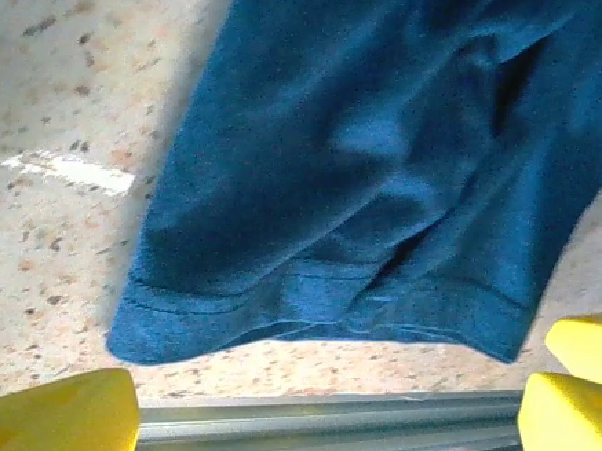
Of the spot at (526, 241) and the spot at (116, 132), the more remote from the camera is the spot at (526, 241).
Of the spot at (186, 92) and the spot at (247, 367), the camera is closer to the spot at (186, 92).
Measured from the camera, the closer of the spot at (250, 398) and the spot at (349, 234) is the spot at (349, 234).
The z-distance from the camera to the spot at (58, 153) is 4.9 in.
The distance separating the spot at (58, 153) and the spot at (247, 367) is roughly 4.2 in.
